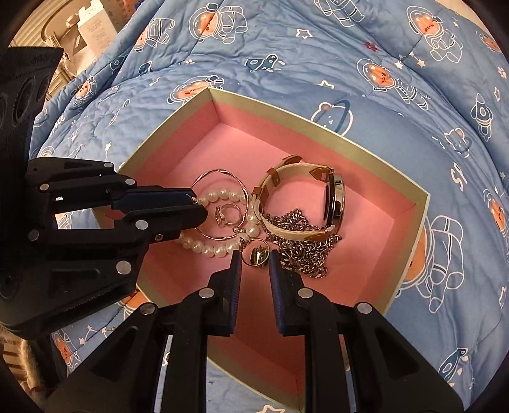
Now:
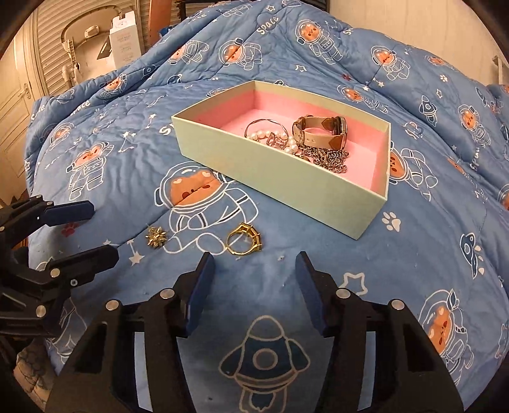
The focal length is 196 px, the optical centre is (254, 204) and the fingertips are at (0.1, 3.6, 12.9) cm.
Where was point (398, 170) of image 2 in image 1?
[416, 263]
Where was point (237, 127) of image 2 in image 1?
[188, 170]
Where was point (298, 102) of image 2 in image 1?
[278, 125]
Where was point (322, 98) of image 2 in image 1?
[313, 127]
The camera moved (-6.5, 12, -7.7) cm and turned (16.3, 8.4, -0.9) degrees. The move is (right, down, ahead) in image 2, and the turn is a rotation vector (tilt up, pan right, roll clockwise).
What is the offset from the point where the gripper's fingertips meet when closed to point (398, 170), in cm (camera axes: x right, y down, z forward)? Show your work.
Same point in image 1: (416, 263)
Lens distortion: too large to triangulate
Estimated depth ~ 18.6 cm
Right of the camera ~ 17.4 cm
Down from the camera ~ -4.2 cm
Offset = (right, down, depth) - fingertips = (17.4, -4.2, 18.6) - (0.1, 3.6, 12.9) = (17.3, -7.8, 5.7) cm
Between the fingers? no
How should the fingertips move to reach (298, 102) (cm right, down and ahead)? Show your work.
Same point in image 1: (278, 125)
Lens distortion: too large to triangulate
Estimated depth ~ 23.5 cm
Right of the camera ~ 6.1 cm
Down from the camera ~ -14.0 cm
Offset = (right, down, depth) - fingertips = (6.1, -14.0, 23.5) - (0.1, 3.6, 12.9) = (6.0, -17.6, 10.6) cm
Between the fingers? no
